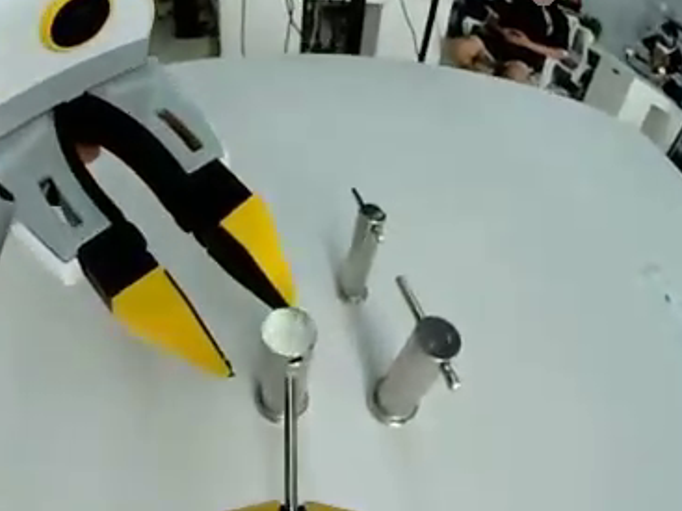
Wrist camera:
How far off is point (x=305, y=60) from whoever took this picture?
512 mm
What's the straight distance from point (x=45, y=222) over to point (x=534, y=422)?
253 mm
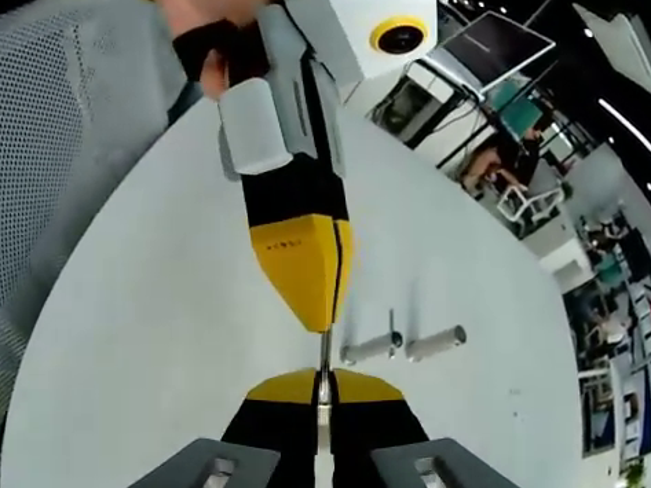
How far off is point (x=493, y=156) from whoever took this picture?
1947 mm
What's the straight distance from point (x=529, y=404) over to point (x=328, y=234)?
540 mm
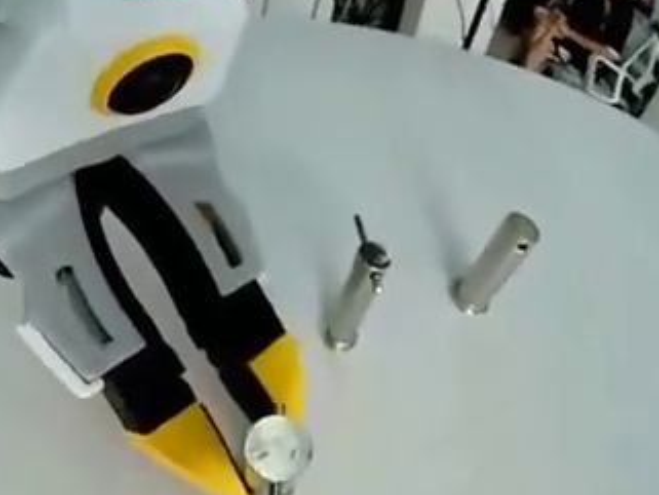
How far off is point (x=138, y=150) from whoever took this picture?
124 mm
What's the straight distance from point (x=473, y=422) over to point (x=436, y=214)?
141 mm
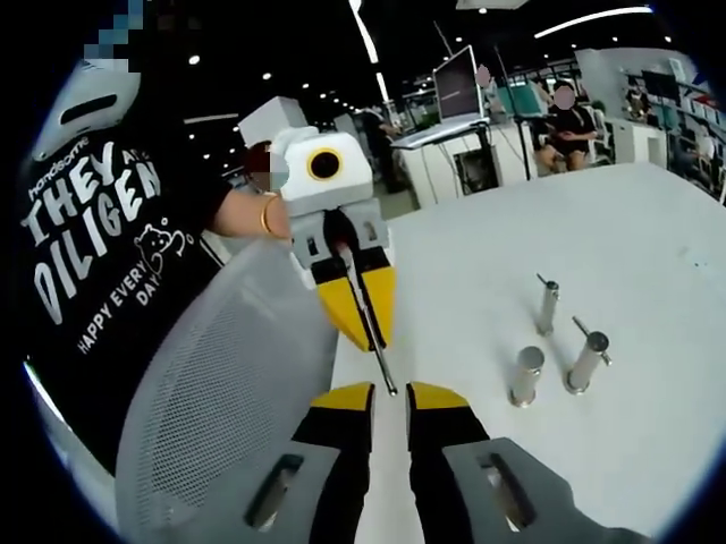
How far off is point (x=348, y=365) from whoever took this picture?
271 mm
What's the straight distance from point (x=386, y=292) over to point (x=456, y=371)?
132 mm
